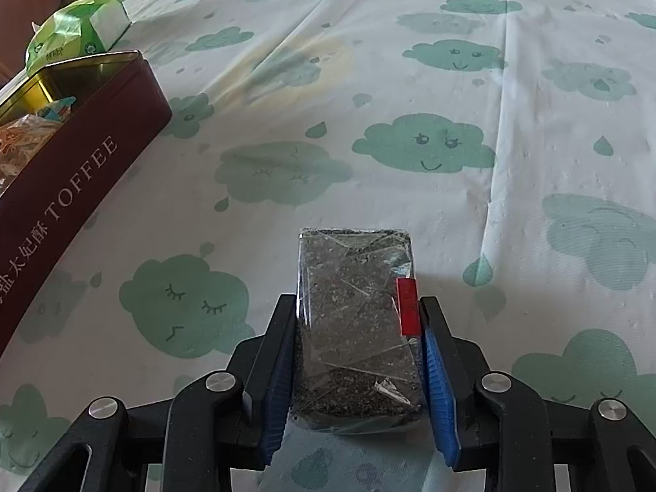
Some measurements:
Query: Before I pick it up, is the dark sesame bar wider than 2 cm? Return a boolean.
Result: True
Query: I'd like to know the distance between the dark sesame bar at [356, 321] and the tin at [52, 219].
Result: 17.7 cm.
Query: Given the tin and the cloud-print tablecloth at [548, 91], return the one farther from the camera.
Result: The cloud-print tablecloth.
